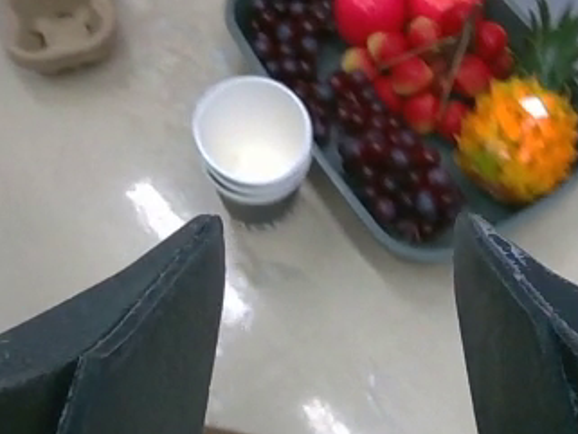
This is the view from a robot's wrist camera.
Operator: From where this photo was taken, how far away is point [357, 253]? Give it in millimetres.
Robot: 640 mm
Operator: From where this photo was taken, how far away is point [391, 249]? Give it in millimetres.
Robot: 578 mm
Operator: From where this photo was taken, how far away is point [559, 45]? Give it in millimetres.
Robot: 603 mm
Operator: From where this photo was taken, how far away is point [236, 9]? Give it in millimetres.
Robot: 677 mm
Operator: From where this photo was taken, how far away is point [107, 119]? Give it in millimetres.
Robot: 696 mm
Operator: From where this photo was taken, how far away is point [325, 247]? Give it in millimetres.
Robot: 643 mm
